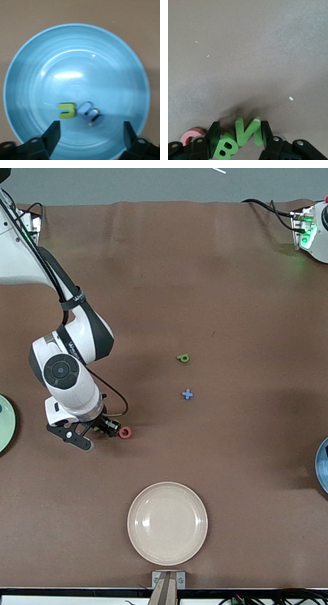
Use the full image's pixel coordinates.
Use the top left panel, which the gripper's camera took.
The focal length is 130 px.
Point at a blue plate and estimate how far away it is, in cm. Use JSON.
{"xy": [75, 60], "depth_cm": 18.9}
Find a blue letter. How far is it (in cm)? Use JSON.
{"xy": [91, 114], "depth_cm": 19.0}
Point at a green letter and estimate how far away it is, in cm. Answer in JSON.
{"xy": [67, 111], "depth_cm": 19.5}
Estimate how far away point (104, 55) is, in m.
0.183
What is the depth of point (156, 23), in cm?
18.8
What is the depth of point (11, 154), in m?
0.098
